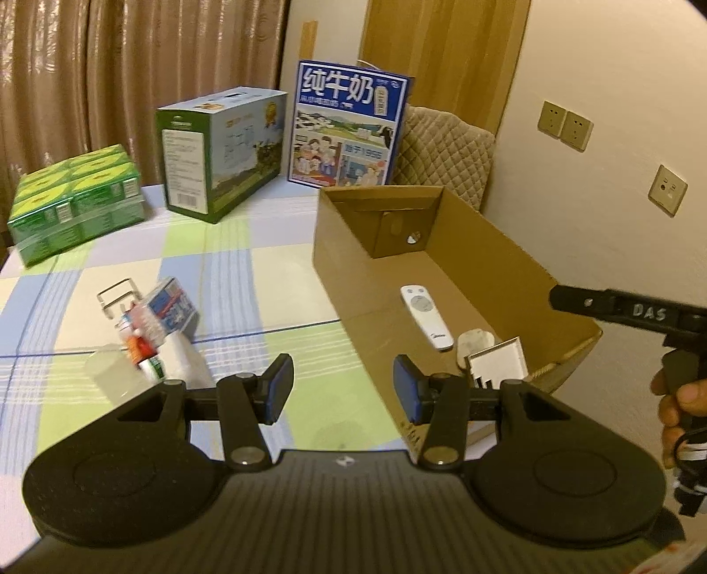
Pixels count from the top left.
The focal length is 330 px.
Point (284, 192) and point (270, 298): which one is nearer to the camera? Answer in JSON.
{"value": "point (270, 298)"}
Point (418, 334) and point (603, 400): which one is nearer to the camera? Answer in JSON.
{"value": "point (418, 334)"}
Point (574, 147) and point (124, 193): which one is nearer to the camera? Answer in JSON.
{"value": "point (124, 193)"}
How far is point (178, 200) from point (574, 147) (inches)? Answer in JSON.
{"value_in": 36.8}
